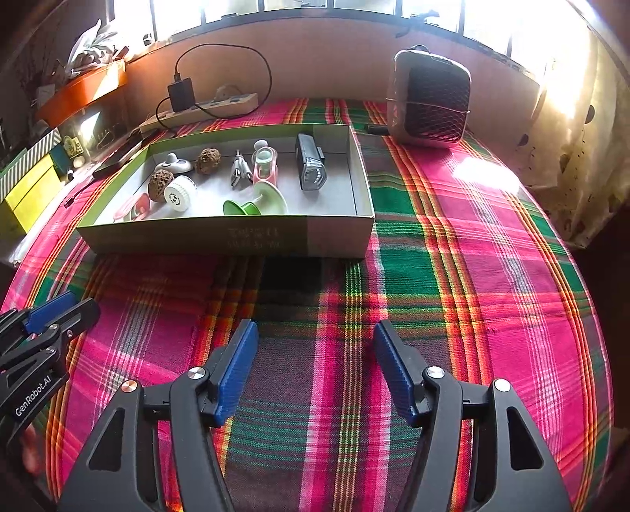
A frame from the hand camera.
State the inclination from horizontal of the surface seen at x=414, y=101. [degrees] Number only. 84
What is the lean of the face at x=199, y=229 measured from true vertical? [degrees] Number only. 0
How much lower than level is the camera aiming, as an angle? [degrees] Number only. 50
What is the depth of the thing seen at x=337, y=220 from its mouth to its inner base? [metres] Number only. 0.033
